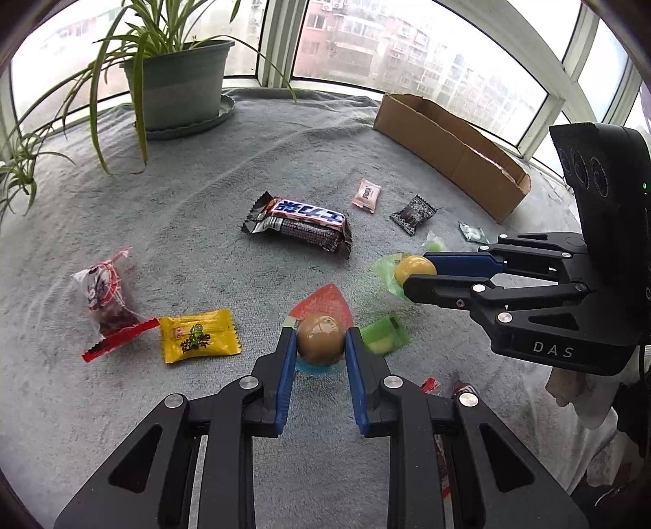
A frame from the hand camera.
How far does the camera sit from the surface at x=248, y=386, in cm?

Approximately 7.2 centimetres.

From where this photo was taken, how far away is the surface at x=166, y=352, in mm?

Approximately 117 millimetres.

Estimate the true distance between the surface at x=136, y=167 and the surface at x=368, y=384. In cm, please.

Approximately 28.7 centimetres.

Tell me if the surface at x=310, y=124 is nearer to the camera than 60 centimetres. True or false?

True.

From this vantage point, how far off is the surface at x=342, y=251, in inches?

Approximately 7.0 inches.

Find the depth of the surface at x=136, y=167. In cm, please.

Approximately 19.8 centimetres.

